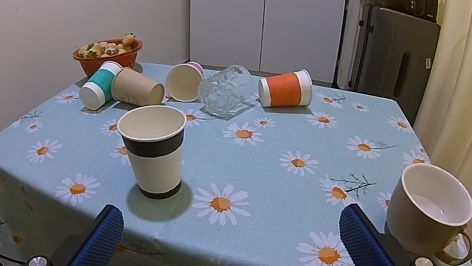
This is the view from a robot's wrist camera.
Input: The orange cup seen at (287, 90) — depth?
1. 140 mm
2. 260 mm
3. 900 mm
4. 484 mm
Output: 4. 484 mm
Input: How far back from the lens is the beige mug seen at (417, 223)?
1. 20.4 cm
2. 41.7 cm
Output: 1. 20.4 cm
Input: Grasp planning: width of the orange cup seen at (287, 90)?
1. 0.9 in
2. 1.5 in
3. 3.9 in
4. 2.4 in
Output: 4. 2.4 in
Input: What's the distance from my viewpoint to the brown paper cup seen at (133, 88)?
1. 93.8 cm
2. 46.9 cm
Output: 2. 46.9 cm
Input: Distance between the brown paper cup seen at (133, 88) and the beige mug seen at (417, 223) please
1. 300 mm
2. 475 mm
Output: 2. 475 mm
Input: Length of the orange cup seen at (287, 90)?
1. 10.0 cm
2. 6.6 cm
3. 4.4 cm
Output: 1. 10.0 cm
